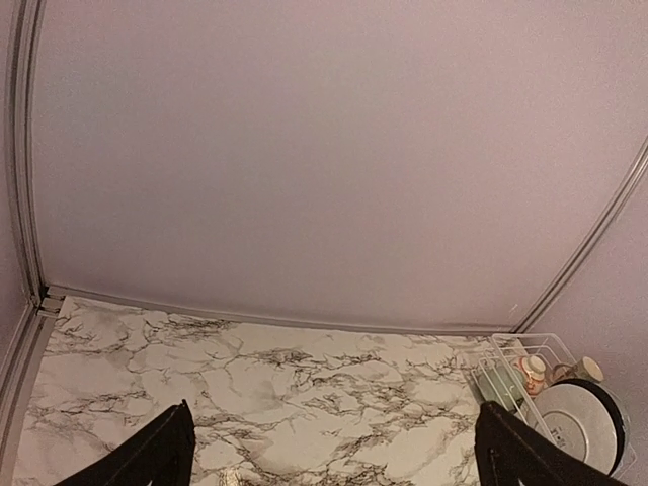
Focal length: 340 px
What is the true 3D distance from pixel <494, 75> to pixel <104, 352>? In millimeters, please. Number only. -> 714
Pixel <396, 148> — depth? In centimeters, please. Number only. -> 47.9
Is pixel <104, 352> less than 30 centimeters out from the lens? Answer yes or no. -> no
